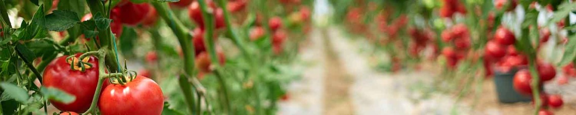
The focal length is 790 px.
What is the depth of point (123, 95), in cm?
111.7
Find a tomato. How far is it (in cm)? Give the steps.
Pixel: (73, 82)
Opposite edges: (50, 62), (91, 101)
Size in the image = √((91 − 50)² + (101 − 62)²) = 57 px
Real size ≈ 8.2 cm
Depth = focal length × real size ÷ size in the image = 790 × 8.2 ÷ 57 = 113.6 cm
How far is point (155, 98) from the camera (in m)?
1.150
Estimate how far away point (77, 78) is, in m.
1.132
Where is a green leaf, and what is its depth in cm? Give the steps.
Pixel: (61, 20)
Opposite edges: (46, 23), (78, 16)
Size in the image = √((78 − 46)² + (23 − 16)²) = 33 px
Real size ≈ 4.8 cm
Depth = focal length × real size ÷ size in the image = 790 × 4.8 ÷ 33 = 114.9 cm
